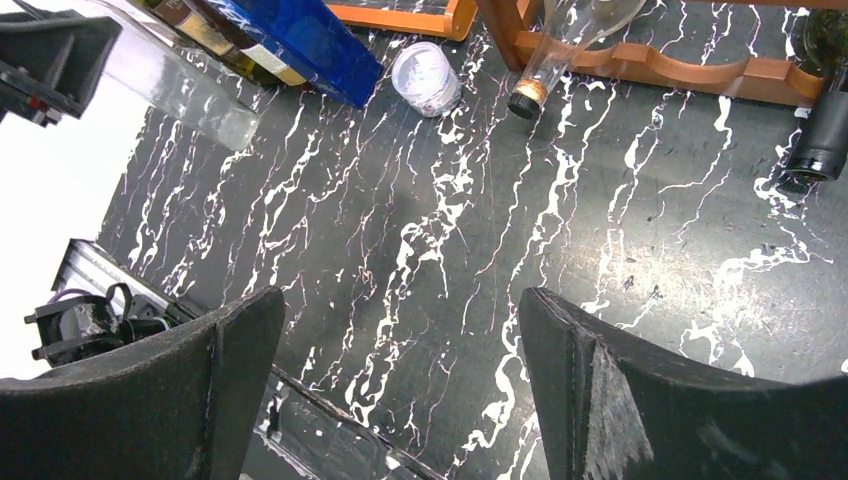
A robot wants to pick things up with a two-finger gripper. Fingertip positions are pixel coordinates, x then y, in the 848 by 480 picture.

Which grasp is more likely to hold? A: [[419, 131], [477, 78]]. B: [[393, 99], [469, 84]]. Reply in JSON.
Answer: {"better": "B", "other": "slips"}

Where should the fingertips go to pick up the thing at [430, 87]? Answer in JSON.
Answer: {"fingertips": [[402, 110], [458, 57]]}

